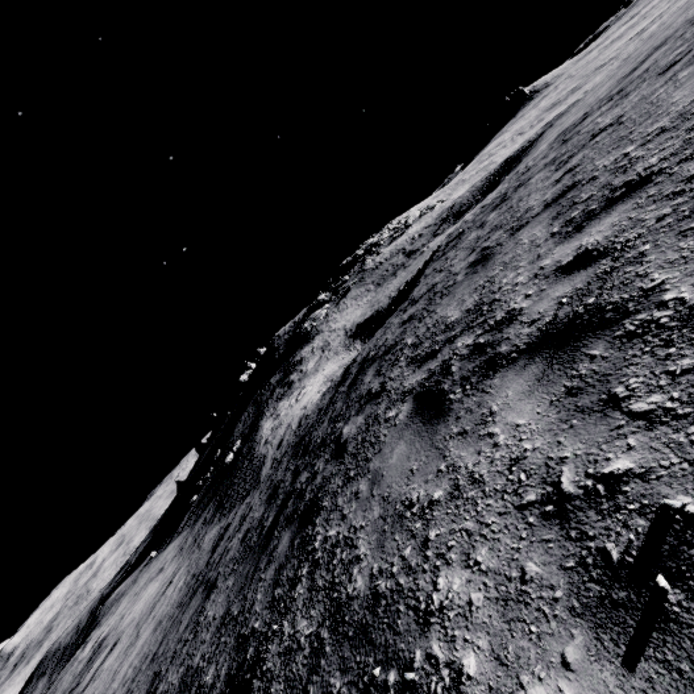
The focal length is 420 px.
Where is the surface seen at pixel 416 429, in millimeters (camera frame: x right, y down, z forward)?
(693, 826, 4133)

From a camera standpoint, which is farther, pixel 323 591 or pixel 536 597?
pixel 323 591

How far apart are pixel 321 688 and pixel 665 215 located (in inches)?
159

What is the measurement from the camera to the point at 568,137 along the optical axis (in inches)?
404

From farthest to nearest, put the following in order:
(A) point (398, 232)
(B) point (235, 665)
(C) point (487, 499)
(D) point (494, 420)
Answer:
(A) point (398, 232)
(B) point (235, 665)
(D) point (494, 420)
(C) point (487, 499)

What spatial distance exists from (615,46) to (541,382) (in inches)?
2106

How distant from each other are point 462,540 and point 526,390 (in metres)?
1.18

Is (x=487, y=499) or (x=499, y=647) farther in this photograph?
(x=487, y=499)

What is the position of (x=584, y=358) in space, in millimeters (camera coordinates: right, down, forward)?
(1503, 80, 2649)

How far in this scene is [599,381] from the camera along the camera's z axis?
236cm

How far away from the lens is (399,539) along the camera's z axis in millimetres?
2900

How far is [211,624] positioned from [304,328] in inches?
1297

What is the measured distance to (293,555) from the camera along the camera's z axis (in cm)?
492

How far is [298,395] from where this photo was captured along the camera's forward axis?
72.0 ft

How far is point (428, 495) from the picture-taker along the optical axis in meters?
2.99

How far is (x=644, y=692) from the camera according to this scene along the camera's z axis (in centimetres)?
118

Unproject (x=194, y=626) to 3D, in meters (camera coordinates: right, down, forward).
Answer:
(-2.60, 4.78, 7.11)

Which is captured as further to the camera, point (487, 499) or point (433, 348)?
point (433, 348)

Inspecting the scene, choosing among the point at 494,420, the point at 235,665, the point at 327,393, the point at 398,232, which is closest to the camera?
the point at 494,420

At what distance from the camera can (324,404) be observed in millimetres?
12204

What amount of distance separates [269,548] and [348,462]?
2.03 meters

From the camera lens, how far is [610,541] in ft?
5.23

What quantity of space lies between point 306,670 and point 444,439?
1.92m
